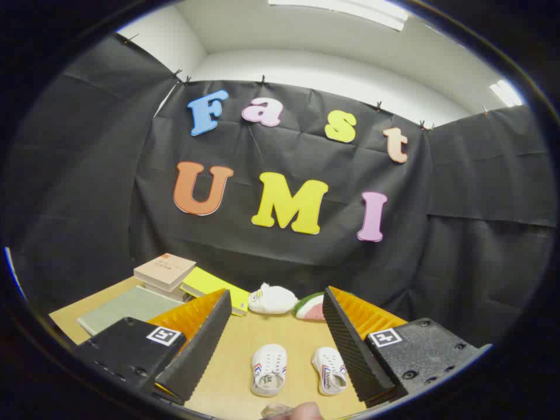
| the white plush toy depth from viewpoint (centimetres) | 63 |
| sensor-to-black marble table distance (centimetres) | Black marble table not visible |
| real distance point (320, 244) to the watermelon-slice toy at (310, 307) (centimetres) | 40 |
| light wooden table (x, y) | (293, 332) |
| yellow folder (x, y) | (209, 284) |
